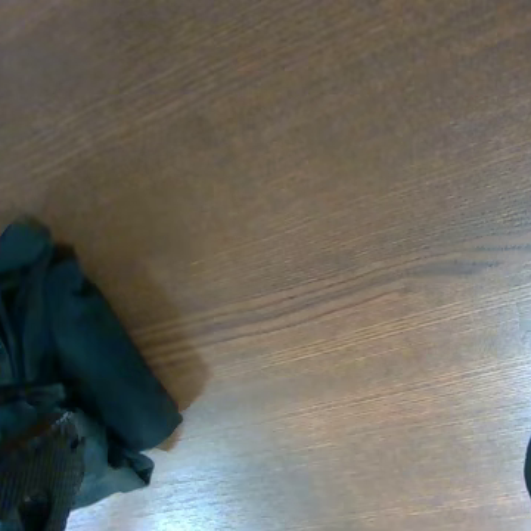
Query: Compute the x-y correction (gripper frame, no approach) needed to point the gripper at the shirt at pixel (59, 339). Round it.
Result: The gripper should go 7in left and 5in down.
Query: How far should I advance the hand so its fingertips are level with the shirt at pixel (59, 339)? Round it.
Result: That'd be 9in.
